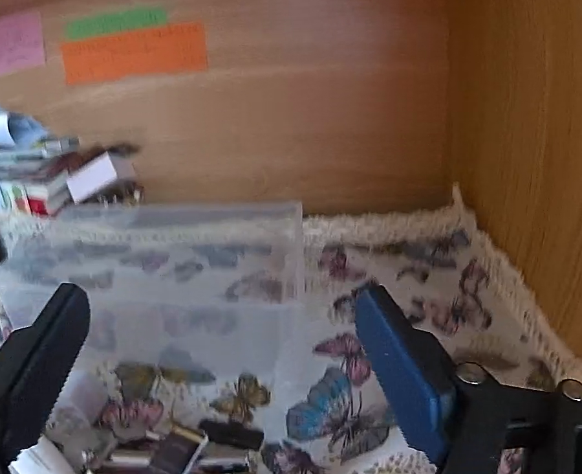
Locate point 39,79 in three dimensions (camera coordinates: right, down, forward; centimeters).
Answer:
(-35.5, -22.1, 45.5)

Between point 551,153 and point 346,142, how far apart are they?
0.285 m

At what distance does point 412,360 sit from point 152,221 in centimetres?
39.3

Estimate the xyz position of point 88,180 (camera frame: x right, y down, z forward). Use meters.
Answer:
(-0.251, -0.067, 0.450)

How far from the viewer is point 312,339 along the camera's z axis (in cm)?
32.4

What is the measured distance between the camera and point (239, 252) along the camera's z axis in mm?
452

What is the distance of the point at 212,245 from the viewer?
1.528 ft

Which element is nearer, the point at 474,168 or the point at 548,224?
the point at 548,224

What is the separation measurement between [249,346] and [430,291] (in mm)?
194

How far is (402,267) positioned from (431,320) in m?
0.089

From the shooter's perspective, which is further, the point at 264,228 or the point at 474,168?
the point at 264,228

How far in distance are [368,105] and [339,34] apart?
0.097 meters

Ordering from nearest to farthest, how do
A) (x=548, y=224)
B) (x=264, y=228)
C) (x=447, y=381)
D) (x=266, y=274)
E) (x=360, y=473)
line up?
(x=447, y=381)
(x=360, y=473)
(x=548, y=224)
(x=266, y=274)
(x=264, y=228)

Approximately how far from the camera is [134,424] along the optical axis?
241mm

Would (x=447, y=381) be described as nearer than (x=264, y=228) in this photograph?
Yes

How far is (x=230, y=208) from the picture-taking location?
15.46 inches

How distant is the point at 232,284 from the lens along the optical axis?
1.304 ft

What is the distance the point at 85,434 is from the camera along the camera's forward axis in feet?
0.738

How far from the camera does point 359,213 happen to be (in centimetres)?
55.3

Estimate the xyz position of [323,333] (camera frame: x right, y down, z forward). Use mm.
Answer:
(29, 81, 330)

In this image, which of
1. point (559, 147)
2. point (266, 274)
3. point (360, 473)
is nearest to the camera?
point (360, 473)

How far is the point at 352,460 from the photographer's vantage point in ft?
0.683

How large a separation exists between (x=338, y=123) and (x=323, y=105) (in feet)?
0.099
